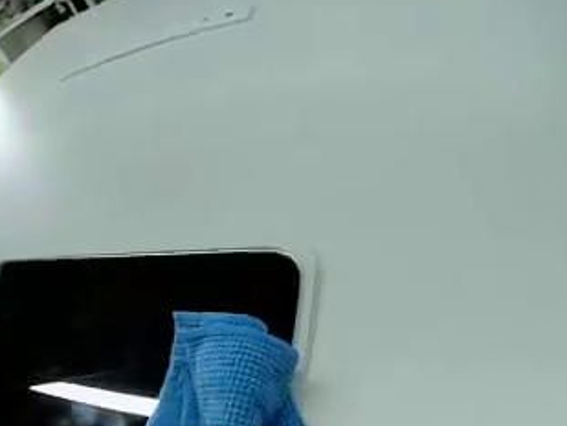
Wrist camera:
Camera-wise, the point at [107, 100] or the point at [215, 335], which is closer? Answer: the point at [215, 335]
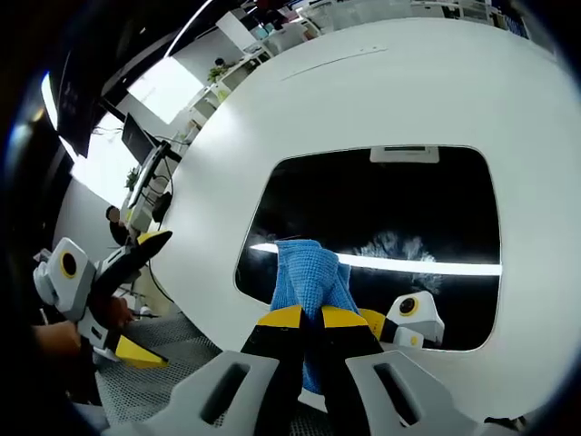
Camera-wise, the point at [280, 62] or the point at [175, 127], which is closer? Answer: the point at [280, 62]
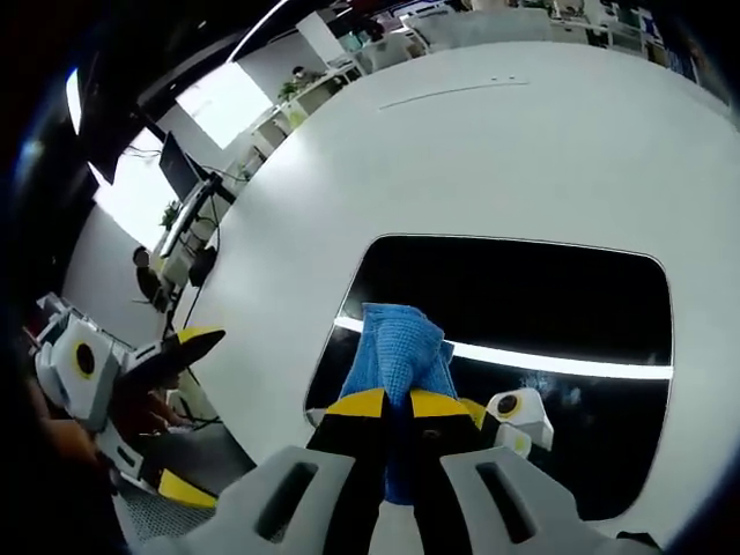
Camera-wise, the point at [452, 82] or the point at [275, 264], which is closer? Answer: the point at [275, 264]
